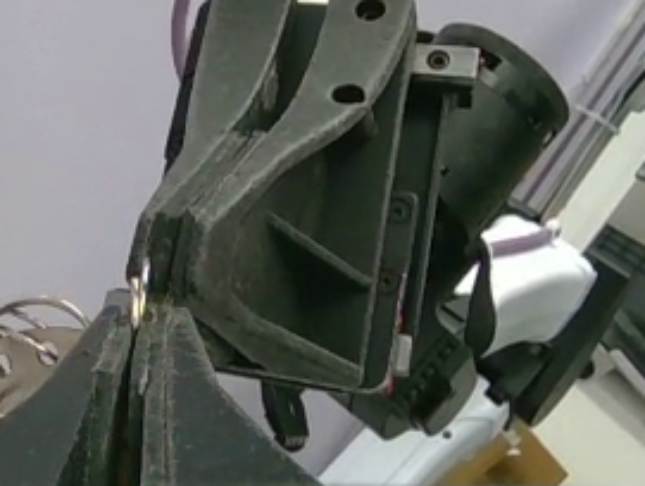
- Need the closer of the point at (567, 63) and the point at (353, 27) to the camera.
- the point at (353, 27)
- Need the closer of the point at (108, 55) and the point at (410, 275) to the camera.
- the point at (410, 275)
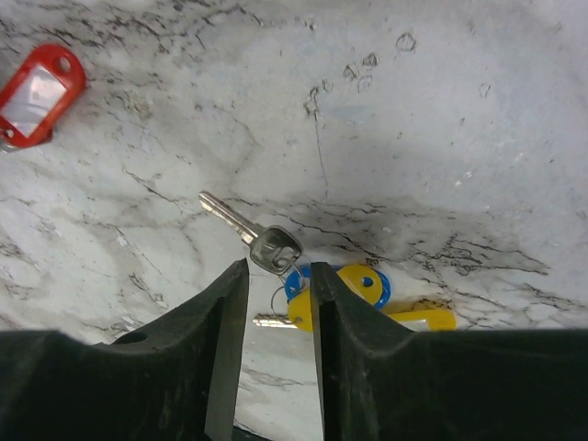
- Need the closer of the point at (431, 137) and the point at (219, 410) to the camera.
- the point at (219, 410)
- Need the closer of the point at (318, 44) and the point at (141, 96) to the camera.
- the point at (318, 44)
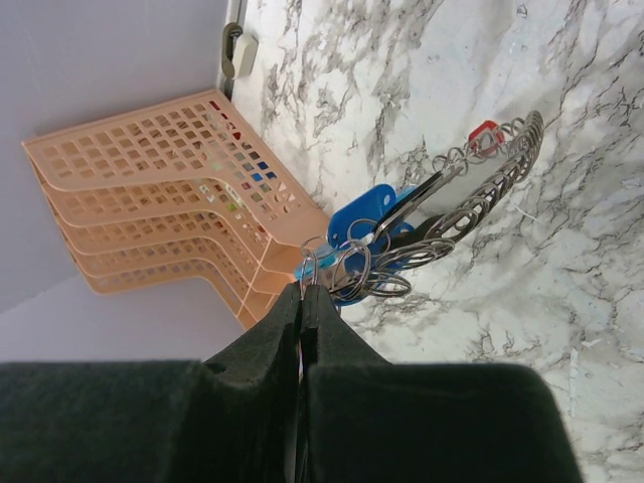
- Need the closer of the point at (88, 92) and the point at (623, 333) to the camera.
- the point at (623, 333)
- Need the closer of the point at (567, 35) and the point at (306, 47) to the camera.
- the point at (567, 35)
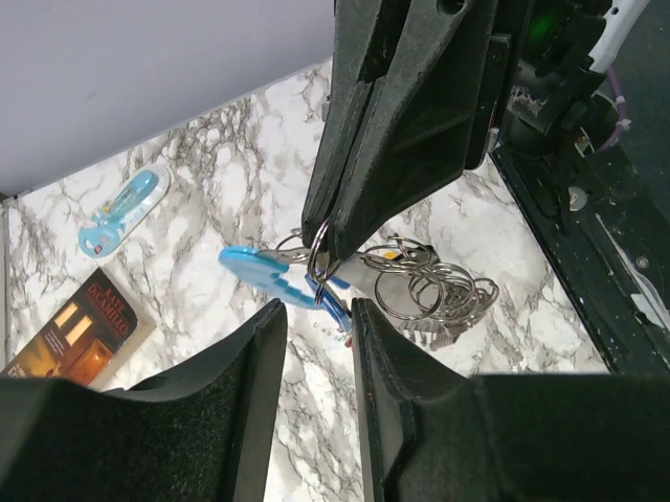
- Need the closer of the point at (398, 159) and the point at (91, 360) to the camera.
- the point at (398, 159)
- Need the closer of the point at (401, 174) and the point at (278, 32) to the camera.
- the point at (401, 174)
